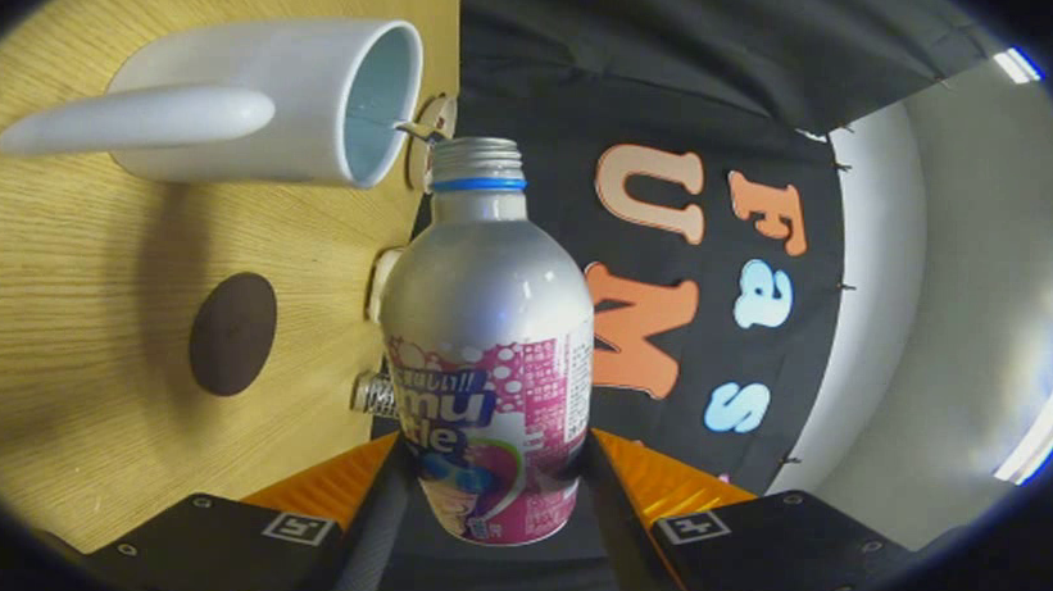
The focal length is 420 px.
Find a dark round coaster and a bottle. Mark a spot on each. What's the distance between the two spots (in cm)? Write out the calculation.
Dark round coaster: pixel (234, 331), depth ≈ 26.0 cm
Bottle: pixel (484, 305), depth ≈ 10.2 cm
Difference across the image ≈ 18.3 cm
Depth difference = 26.0 - 10.2 = 15.8 cm
Distance = √(difference across the image² + depth difference²) = √(18.3² + 15.8²) = 24.2 cm
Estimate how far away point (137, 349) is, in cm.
16.0
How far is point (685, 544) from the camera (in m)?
0.065
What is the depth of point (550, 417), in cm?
11.3
